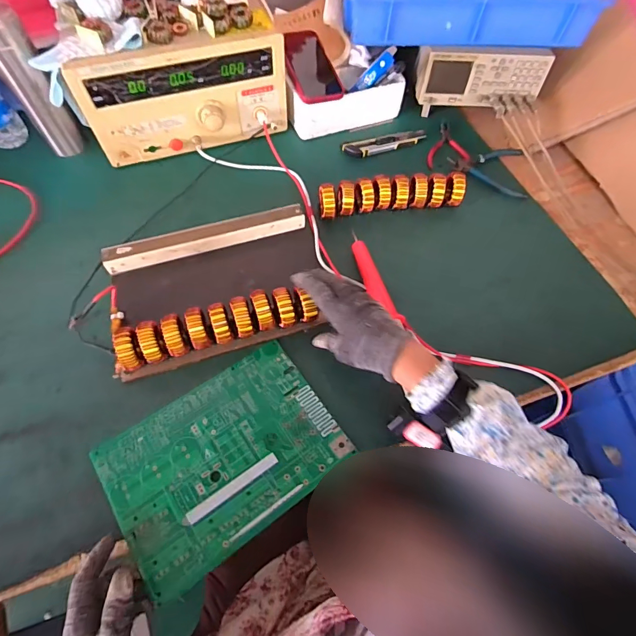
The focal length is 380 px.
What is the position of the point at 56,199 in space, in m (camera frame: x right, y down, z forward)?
(-0.425, -0.193, 0.618)

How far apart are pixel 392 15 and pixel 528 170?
1.133 ft

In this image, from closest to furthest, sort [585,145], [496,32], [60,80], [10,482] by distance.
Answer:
[10,482] < [60,80] < [496,32] < [585,145]

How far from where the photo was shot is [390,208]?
0.622 metres

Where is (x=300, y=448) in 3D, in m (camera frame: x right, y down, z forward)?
(-0.021, 0.155, 0.452)

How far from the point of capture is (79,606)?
342 mm

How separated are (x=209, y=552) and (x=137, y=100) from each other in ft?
2.045

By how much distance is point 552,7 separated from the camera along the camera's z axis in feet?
1.978

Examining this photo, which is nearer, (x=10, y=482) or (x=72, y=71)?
(x=10, y=482)

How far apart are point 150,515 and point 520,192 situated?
2.391 ft

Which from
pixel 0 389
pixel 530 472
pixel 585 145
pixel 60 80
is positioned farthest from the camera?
pixel 585 145

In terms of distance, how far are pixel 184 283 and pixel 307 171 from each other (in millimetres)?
288

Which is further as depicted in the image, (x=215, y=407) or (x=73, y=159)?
(x=73, y=159)

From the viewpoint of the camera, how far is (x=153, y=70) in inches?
21.60

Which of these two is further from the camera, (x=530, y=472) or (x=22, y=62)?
(x=22, y=62)

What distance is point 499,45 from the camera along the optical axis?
2.104 feet

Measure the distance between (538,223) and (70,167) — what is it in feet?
2.623

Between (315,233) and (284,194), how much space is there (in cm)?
10.2

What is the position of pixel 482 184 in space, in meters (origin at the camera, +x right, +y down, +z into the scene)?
(0.292, -0.238, 0.674)

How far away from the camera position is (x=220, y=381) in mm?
490

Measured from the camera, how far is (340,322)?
423 mm

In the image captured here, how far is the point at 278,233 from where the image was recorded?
1.923ft

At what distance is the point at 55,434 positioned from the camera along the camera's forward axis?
0.453 m
